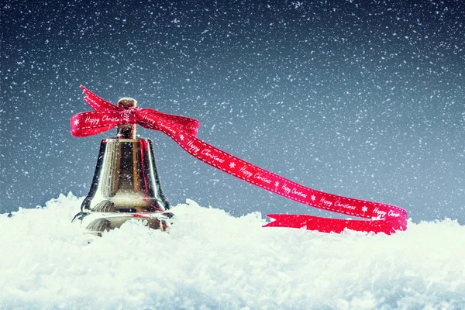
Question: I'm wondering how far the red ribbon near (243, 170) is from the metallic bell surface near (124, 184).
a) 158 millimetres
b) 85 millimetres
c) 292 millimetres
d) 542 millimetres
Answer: b

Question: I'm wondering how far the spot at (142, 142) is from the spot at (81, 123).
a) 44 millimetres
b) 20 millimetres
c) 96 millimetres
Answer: a

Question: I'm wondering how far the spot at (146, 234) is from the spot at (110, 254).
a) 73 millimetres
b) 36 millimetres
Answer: b

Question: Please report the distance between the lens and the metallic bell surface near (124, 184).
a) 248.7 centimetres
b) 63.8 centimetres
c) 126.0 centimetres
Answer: b

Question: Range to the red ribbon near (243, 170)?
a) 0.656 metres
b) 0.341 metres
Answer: a

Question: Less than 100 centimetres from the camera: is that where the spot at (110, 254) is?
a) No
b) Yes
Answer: b

